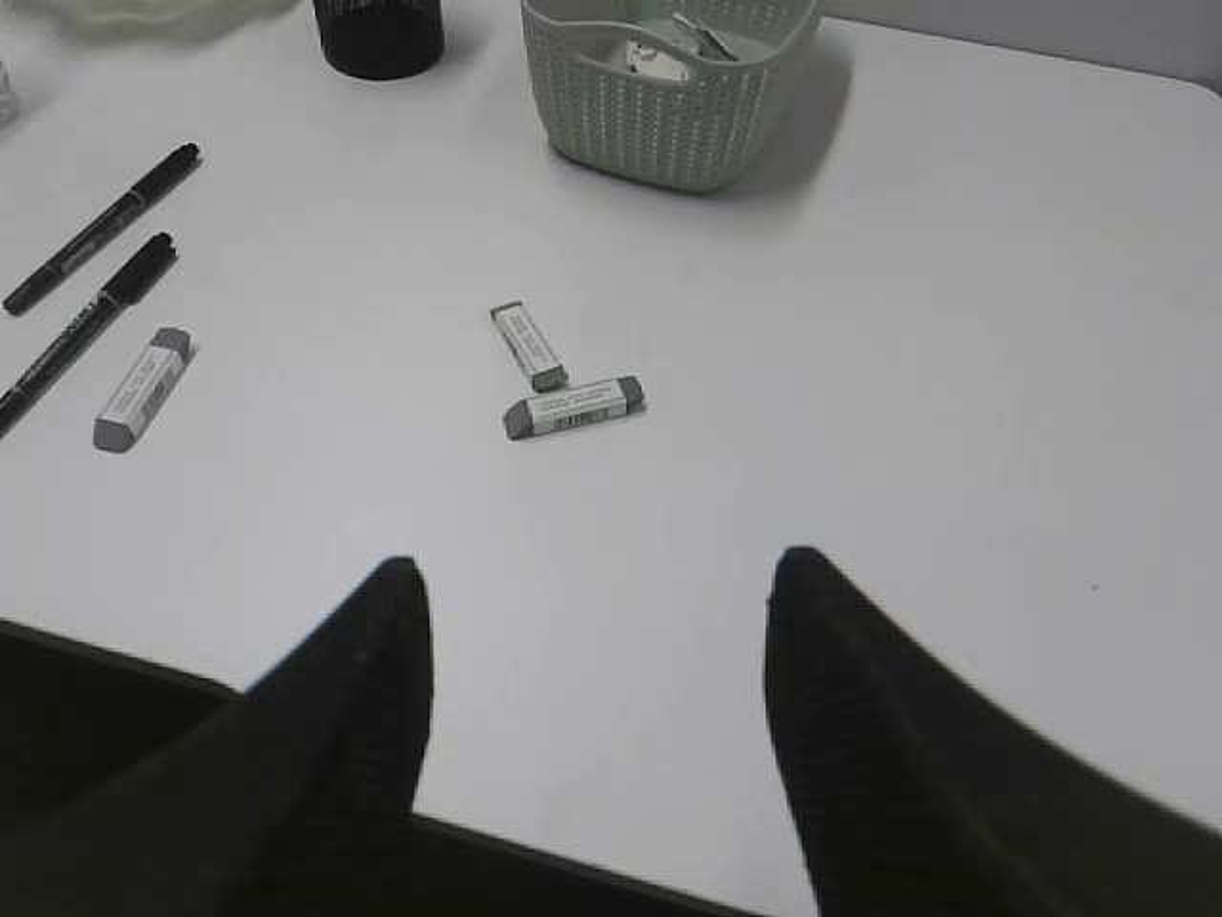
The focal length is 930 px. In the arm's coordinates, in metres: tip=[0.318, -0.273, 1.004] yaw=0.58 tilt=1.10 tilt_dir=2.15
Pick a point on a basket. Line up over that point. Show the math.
Basket: pixel (690, 134)
Where the gripper would land: below the image
Offset right in the image ~ 0.053 m
Offset up in the image ~ 0.373 m
Image right, in the arm's axes = (cos(yaw), sin(yaw)) = (cos(0.58), sin(0.58)) = (0.836, 0.548)
Image up, in the arm's axes = (-sin(yaw), cos(yaw)) = (-0.548, 0.836)
Move = offset right * image right + offset up * image up = 0.053 * (0.836, 0.548) + 0.373 * (-0.548, 0.836) = (-0.160, 0.341) m
New position = tip + move = (0.318, -0.273) + (-0.160, 0.341) = (0.158, 0.068) m
Length of the move = sqrt((-0.160)**2 + 0.341**2) = 0.377 m
Lined up to begin with (within 0.02 m)? 0.377 >= 0.02, so no
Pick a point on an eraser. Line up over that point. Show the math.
Eraser: pixel (608, 400)
Where the gripper would land: below the image
Offset right in the image ~ 0.009 m
Offset up in the image ~ 0.219 m
Image right, in the arm's axes = (cos(yaw), sin(yaw)) = (cos(0.58), sin(0.58)) = (0.836, 0.548)
Image up, in the arm's axes = (-sin(yaw), cos(yaw)) = (-0.548, 0.836)
Move = offset right * image right + offset up * image up = 0.009 * (0.836, 0.548) + 0.219 * (-0.548, 0.836) = (-0.112, 0.188) m
New position = tip + move = (0.318, -0.273) + (-0.112, 0.188) = (0.206, -0.085) m
Length of the move = sqrt((-0.112)**2 + 0.188**2) = 0.219 m
Lined up to begin with (within 0.02 m)? 0.219 >= 0.02, so no
